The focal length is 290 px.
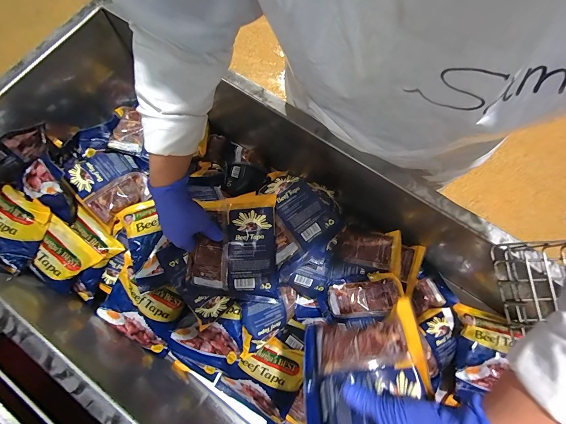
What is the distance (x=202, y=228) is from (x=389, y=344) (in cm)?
28.6

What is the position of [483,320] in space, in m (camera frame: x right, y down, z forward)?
(0.401, 0.217, 0.571)

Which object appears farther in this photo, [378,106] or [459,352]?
[459,352]

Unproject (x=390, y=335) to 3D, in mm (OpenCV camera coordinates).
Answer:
(122, 139, 322)

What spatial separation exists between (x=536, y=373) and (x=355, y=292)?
0.304 meters

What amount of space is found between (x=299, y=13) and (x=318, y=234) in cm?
32.6

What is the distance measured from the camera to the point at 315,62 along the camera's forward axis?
20.4cm

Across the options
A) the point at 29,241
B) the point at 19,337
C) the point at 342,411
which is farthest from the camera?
the point at 29,241

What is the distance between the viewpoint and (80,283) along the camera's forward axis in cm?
51.5

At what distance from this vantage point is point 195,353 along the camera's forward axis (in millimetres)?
522

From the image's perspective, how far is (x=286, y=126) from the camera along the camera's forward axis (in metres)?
0.636

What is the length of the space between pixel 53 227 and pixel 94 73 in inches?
15.35

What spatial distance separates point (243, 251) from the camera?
0.442 m

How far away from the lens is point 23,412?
625 mm

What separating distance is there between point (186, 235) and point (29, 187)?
0.321 m

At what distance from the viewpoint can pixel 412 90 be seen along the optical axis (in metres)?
0.158

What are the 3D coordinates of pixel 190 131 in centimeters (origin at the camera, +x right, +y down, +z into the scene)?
(-11.3, -9.9, 34.9)

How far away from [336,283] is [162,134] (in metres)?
0.377

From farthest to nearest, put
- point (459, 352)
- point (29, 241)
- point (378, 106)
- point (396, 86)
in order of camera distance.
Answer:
point (459, 352)
point (29, 241)
point (378, 106)
point (396, 86)

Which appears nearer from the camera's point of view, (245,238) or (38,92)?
(245,238)

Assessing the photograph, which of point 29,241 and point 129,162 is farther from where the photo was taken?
point 129,162

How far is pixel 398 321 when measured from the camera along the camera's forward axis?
32.9 cm

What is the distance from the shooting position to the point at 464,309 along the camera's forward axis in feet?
1.916
